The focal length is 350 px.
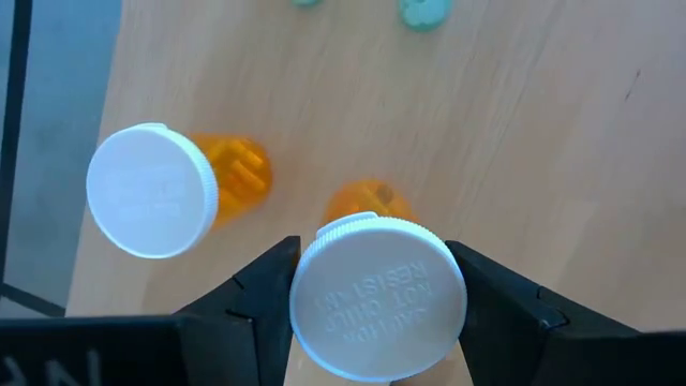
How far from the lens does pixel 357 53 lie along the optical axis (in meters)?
0.159

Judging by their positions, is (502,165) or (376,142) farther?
(502,165)

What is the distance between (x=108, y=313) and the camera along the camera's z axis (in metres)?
0.208

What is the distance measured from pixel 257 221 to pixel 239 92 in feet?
0.217

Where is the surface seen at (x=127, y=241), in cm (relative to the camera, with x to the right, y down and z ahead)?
(-7.8, 1.6, 12.2)

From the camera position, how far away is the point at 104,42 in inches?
47.71

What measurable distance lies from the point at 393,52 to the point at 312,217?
3.46 inches

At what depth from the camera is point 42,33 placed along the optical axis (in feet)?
4.084

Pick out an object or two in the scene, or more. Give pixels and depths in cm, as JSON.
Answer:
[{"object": "white cap", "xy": [377, 295], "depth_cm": 8.6}]

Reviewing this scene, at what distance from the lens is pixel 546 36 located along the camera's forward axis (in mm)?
273

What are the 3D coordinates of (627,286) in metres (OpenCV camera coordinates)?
(0.244, 0.079, 0.298)

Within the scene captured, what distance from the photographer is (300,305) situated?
0.083 m

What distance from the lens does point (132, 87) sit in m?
0.178

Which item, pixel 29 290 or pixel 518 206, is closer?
pixel 518 206

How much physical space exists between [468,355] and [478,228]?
0.243 meters

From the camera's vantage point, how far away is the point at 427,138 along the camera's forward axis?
0.161 m

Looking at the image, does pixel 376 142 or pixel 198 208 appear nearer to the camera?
pixel 198 208

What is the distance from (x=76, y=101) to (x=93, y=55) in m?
0.187
